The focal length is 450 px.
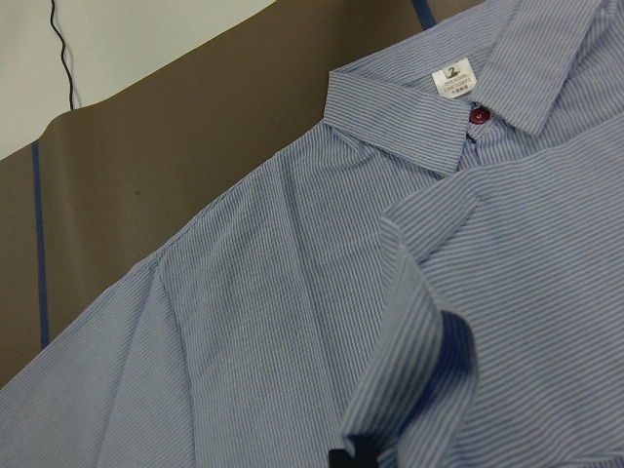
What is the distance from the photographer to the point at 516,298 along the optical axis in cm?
26.4

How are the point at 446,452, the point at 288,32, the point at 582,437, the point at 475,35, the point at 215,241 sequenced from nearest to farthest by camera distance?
the point at 446,452 < the point at 582,437 < the point at 475,35 < the point at 215,241 < the point at 288,32

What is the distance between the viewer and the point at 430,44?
328 millimetres

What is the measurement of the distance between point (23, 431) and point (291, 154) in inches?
12.87

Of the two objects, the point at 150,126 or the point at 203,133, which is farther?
the point at 150,126

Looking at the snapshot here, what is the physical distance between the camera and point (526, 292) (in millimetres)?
263

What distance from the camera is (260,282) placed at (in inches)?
13.15

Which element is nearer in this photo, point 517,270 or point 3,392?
point 517,270

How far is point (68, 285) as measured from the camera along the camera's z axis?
40.6 centimetres

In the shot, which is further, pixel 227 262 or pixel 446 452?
pixel 227 262

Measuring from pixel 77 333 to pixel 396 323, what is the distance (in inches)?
12.71

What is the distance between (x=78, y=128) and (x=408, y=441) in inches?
17.03

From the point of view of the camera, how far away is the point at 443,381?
174 mm

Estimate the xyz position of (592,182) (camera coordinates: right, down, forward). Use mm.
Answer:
(164, -29, 264)

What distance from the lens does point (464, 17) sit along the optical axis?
32.2 cm

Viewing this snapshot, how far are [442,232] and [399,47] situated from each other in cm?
15.0

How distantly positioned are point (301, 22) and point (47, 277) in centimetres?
32.5

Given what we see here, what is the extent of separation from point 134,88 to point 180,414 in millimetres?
304

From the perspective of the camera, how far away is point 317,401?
29.2cm

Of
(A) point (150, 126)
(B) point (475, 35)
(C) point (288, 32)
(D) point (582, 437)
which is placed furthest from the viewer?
(A) point (150, 126)

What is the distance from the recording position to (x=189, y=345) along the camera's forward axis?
1.124 ft

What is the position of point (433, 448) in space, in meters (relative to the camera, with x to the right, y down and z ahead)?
(0.045, 0.081, 0.169)

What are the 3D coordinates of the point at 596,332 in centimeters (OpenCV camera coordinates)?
(15.4, 5.5, 24.5)
